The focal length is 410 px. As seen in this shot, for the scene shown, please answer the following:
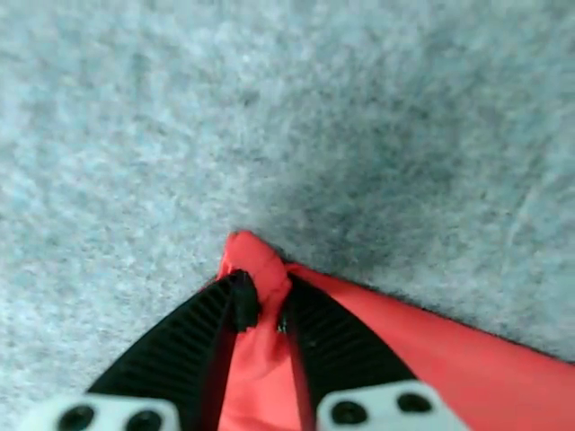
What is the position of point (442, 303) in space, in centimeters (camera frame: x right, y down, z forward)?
(6.0, 3.4, 14.8)

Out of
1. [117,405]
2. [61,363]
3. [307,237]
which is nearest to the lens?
[117,405]

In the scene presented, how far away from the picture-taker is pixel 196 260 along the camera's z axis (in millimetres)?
142

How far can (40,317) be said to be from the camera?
0.161 meters

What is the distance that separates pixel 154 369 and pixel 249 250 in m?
0.052

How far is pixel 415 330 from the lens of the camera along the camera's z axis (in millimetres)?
141

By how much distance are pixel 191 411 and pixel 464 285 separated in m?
0.105

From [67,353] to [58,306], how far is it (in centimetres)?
2.8

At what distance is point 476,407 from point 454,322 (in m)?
0.039

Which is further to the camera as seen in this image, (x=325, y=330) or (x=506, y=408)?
(x=506, y=408)

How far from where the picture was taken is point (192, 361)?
0.297 feet

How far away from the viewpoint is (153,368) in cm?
8.8

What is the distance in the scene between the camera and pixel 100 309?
0.516 ft

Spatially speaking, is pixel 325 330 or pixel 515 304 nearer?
pixel 325 330

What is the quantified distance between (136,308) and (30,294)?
1.55 inches

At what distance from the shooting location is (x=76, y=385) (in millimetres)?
186

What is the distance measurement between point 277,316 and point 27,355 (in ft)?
0.392

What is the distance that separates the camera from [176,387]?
3.28 inches

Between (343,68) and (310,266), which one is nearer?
(343,68)

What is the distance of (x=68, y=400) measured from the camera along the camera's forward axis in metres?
0.076

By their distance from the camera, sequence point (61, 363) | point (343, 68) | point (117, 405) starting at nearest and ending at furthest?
1. point (117, 405)
2. point (343, 68)
3. point (61, 363)

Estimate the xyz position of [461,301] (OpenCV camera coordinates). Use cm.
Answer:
(6.7, 3.3, 14.8)

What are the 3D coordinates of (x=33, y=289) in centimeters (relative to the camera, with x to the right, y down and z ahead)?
(-9.0, 2.9, 15.2)
